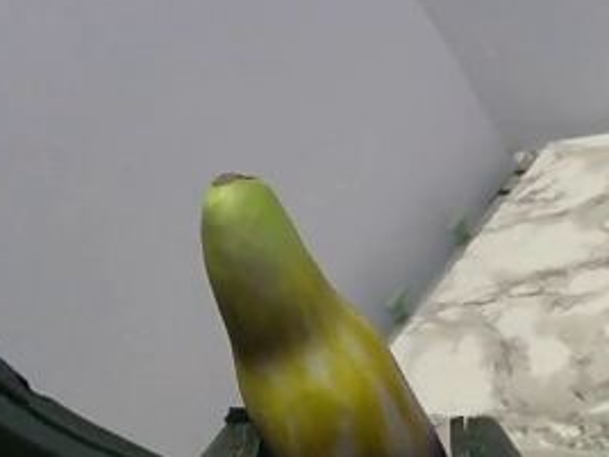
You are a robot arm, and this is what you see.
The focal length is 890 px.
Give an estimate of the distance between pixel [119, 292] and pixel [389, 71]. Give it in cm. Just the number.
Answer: 31.6
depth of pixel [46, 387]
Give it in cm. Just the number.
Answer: 62.0
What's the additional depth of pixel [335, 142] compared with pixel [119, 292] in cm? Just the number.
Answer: 11.3
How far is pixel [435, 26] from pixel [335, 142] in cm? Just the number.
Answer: 16.4
